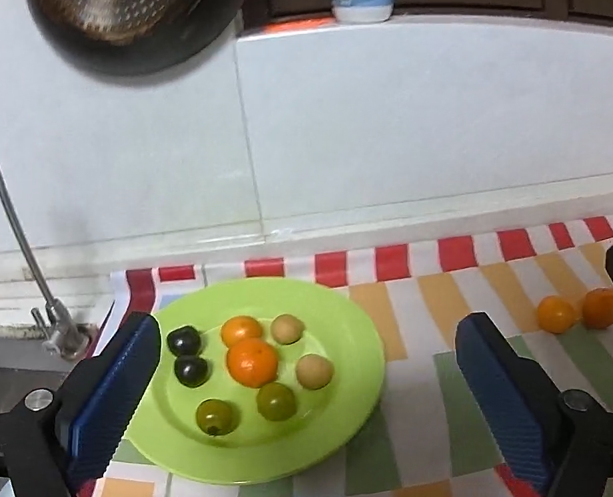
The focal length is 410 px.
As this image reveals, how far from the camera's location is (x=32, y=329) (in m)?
0.399

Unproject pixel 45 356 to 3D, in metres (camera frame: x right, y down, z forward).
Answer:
(-0.283, 0.126, 0.372)

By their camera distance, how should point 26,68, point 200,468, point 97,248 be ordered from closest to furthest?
point 200,468, point 26,68, point 97,248

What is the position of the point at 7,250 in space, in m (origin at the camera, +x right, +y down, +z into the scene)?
(-0.381, 0.013, 0.423)

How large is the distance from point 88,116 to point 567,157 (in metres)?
0.537

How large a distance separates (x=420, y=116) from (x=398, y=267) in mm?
158

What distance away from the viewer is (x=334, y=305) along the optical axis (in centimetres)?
36.3

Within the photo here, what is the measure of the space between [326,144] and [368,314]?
0.167 metres

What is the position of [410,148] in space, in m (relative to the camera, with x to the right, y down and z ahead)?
(0.106, -0.100, 0.395)

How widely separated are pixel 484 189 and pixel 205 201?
30.4 cm

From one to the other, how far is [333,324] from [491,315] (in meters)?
0.147

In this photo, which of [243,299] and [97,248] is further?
[97,248]

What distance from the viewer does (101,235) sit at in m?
0.422

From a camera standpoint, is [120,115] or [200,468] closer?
[200,468]

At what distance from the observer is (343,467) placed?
24.6cm

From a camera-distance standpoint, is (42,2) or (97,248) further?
(97,248)

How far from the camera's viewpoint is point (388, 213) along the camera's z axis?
43.1cm

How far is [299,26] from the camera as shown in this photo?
34.2cm

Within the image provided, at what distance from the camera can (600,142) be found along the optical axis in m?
0.405

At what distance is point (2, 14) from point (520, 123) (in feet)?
1.850

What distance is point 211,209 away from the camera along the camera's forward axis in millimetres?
415

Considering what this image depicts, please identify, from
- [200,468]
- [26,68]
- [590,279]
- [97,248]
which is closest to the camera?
[200,468]

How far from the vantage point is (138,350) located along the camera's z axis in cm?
9.9
